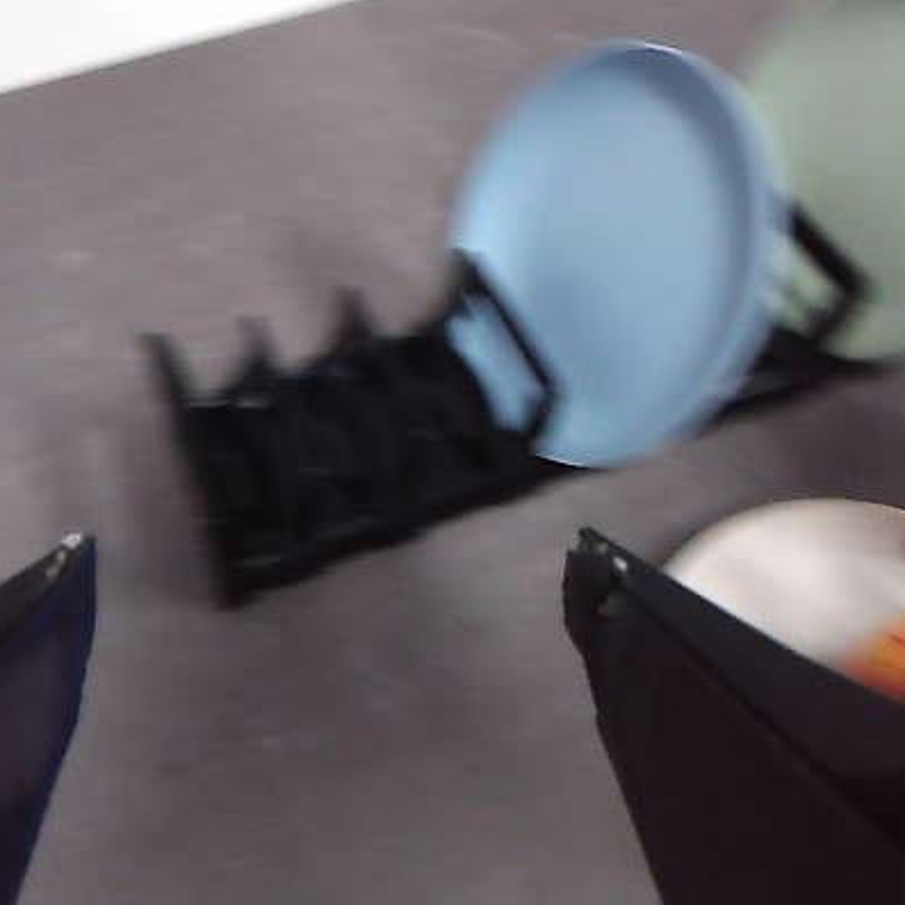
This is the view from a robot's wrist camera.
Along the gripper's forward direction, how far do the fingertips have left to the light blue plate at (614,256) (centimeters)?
roughly 38.5 cm

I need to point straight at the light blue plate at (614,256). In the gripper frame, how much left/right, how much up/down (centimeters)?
right: 13.9 cm / down: 6.0 cm

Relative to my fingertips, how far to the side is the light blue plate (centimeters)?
right: 13.9 cm

